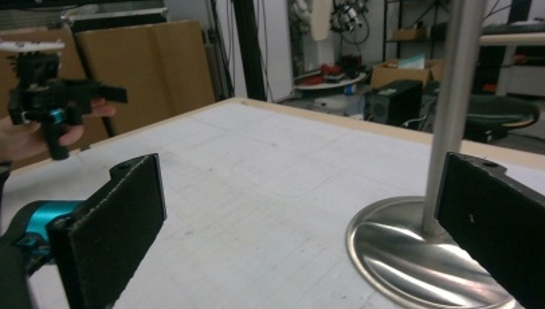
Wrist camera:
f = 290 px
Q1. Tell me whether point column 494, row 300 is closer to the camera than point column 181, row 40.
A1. yep

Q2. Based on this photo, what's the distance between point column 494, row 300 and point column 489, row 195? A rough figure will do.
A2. 184 mm

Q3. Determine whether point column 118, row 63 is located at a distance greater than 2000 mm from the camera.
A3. nope

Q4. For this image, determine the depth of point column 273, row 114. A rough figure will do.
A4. 662 mm

